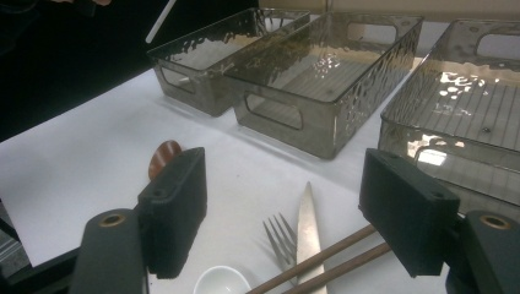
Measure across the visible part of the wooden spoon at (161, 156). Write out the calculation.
Physical size ~ 4.5 cm
Edges: (149, 169), (176, 142)
Size in the image = sqrt((176 - 149)**2 + (169 - 142)**2) = 38 px
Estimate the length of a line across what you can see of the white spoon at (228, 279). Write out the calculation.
Physical size ~ 3.6 cm
Edges: (198, 279), (247, 279)
Size in the image = 247 - 198 = 49 px
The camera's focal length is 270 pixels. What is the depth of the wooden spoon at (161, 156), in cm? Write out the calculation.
Distance from the camera = focal length * physical size / size in the image = 270 * 4.5 / 38 = 32.0 cm
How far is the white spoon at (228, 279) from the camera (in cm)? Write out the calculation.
Distance from the camera = focal length * physical size / size in the image = 270 * 3.6 / 49 = 19.8 cm
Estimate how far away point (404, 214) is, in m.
0.07
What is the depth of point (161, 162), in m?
0.31
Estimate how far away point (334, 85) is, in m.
0.41
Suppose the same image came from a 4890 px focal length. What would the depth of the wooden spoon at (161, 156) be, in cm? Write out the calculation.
Distance from the camera = focal length * physical size / size in the image = 4890 * 4.5 / 38 = 579.1 cm
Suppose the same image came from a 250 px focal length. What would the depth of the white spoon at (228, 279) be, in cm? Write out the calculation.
Distance from the camera = focal length * physical size / size in the image = 250 * 3.6 / 49 = 18.4 cm
